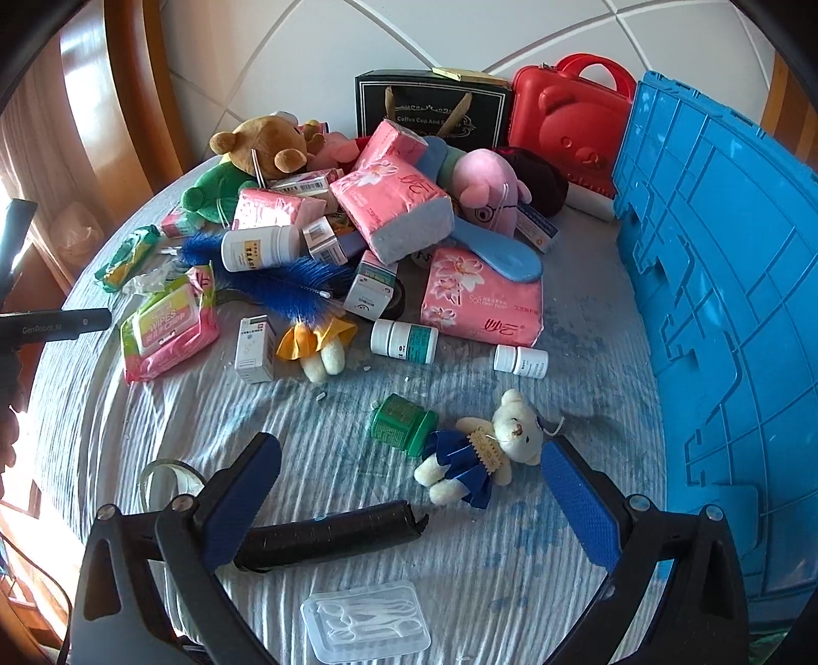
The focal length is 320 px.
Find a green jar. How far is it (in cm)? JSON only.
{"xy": [402, 423], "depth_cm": 23.3}
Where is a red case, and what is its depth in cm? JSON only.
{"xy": [566, 118], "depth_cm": 37.0}
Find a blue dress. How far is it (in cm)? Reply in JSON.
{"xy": [453, 448], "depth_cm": 22.4}
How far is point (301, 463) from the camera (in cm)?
24.8
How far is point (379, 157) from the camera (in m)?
0.324
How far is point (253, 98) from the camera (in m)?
0.531
